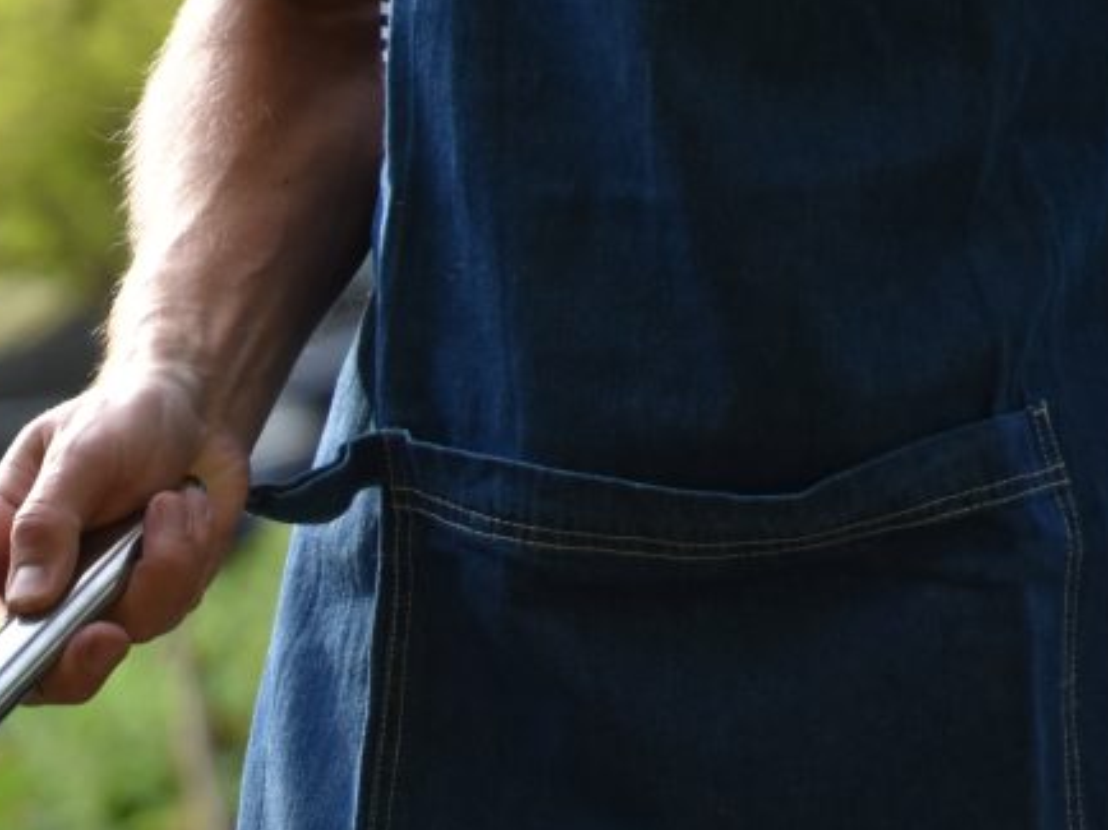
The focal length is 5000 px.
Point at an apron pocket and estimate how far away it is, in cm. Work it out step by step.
Position in the image: (726, 701)
Opposite edges: (371, 726), (1073, 678)
Size in pixels = √((1073 − 371)² + (726 − 678)²) = 704 px
Real size ≈ 25.8 cm
Depth = focal length × real size ÷ size in pixels = 5000 × 25.8 ÷ 704 = 183.2 cm
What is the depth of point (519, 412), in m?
1.884
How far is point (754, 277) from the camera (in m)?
1.843
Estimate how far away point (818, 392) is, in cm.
184.1
